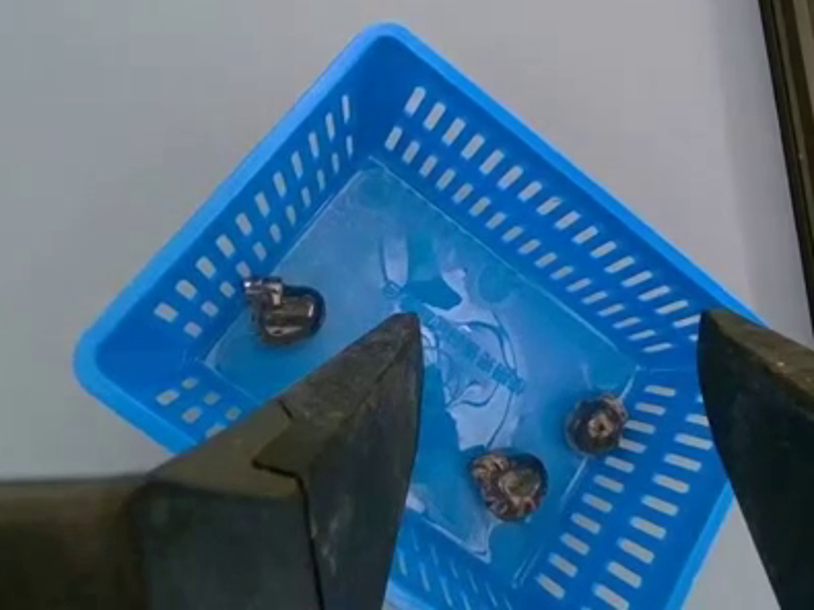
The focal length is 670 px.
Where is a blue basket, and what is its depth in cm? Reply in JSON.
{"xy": [184, 312], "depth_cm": 16.7}
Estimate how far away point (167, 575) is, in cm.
4.0
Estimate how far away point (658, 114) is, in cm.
26.4
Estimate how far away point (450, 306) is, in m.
0.221
